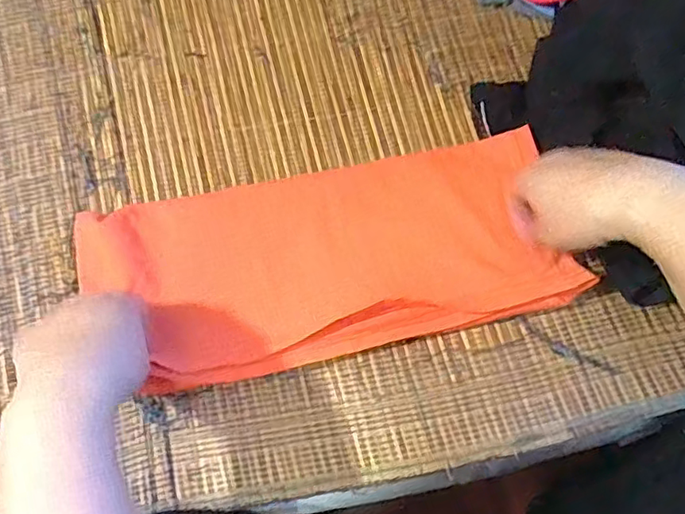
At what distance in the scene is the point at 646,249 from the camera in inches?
12.45

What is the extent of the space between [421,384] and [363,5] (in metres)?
0.331

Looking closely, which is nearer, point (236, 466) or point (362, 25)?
point (236, 466)

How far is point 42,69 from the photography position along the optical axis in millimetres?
494

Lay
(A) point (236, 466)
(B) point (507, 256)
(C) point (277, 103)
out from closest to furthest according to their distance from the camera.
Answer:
(A) point (236, 466)
(B) point (507, 256)
(C) point (277, 103)

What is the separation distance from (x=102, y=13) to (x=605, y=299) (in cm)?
47.9

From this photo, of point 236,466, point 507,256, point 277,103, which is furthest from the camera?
point 277,103

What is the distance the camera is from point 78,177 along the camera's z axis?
473mm

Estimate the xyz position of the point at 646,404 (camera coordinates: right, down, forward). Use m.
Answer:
(0.217, 0.105, 0.423)

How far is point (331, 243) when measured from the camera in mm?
450

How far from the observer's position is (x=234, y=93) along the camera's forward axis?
1.644 feet

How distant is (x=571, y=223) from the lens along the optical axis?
0.343m

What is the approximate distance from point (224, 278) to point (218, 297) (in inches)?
0.62

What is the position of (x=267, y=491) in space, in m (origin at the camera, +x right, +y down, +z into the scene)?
(-0.051, 0.159, 0.400)

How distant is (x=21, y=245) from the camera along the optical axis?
454mm

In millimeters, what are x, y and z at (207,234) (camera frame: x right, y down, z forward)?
(-105, -17, 456)

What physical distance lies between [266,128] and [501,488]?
0.521 meters

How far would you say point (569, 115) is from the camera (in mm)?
464

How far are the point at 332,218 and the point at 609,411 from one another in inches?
9.59

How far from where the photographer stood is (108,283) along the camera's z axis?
1.425 ft

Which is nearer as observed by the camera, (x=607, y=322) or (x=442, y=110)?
(x=607, y=322)

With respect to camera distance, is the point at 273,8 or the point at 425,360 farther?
the point at 273,8

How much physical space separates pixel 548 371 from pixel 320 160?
0.242m
